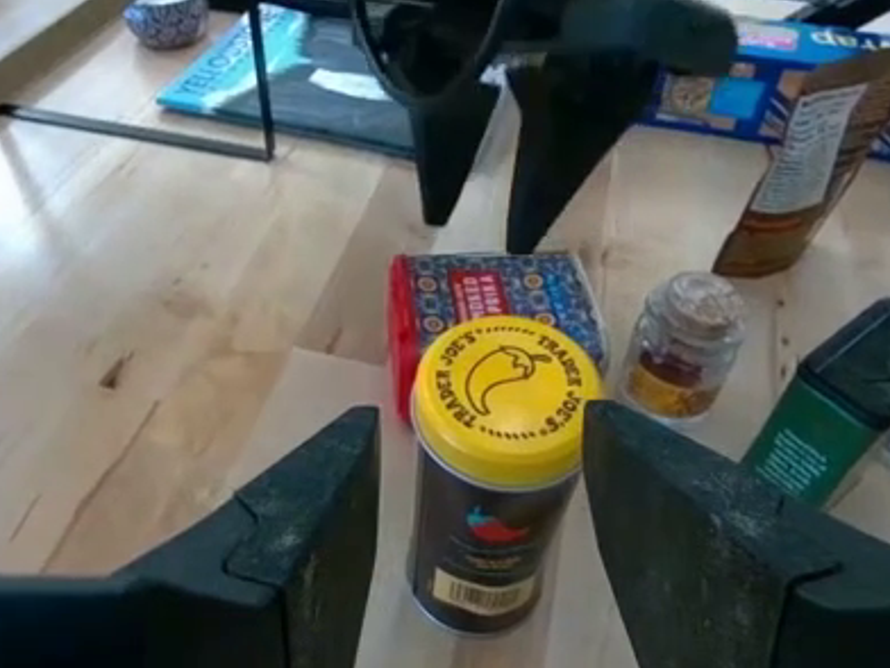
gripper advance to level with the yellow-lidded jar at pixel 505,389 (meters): 0.073
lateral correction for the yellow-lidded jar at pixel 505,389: right
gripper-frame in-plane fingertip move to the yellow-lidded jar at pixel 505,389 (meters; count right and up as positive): [0.015, -0.029]
